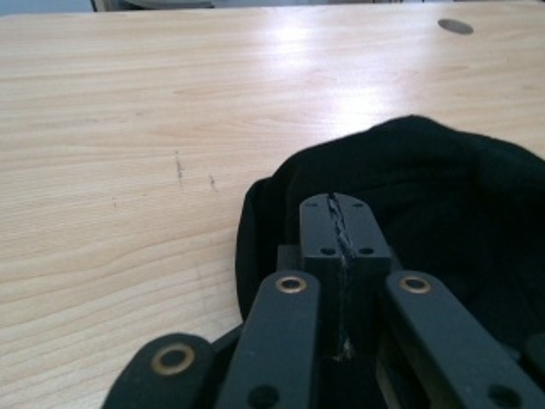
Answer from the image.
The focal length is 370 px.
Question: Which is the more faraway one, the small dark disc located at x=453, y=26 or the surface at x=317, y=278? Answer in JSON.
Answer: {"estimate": "small dark disc located at x=453, y=26"}

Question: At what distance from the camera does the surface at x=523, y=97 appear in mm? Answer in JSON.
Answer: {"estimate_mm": 372}

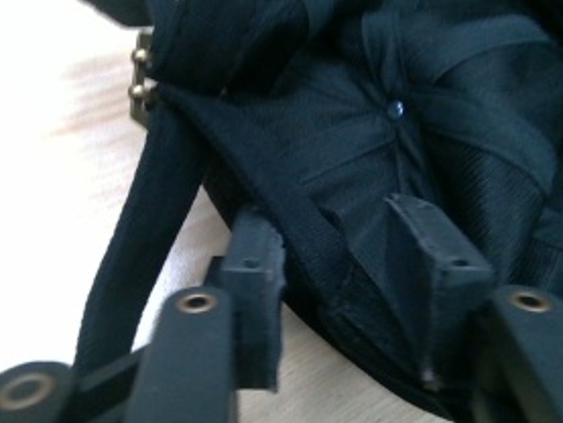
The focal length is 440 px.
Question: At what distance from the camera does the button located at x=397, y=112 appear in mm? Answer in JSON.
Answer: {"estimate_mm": 141}

